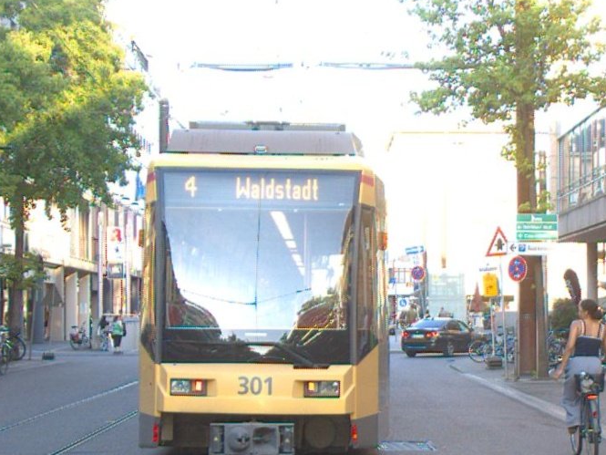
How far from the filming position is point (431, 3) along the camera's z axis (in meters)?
35.4

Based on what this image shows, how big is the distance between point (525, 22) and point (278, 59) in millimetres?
6509

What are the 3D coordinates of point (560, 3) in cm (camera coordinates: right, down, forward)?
(646, -534, 3676)

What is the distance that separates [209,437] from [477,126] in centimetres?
2326

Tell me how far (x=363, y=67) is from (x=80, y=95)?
408 inches

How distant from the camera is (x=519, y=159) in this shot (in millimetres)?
36405

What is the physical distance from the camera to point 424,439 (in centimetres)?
1870

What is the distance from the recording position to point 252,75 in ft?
131

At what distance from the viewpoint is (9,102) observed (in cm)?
3494

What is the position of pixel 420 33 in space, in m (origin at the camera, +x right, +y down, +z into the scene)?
(2.85, -4.48, 35.77)

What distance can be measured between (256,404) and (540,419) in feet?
33.7

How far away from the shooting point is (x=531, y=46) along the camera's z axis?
35567 mm

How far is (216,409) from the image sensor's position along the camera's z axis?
42.4ft

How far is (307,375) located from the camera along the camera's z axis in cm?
1301

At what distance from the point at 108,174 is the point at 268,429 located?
34065 millimetres

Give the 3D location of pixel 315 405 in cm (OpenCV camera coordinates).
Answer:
(12, 149, 1291)

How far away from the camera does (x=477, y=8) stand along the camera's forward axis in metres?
35.9
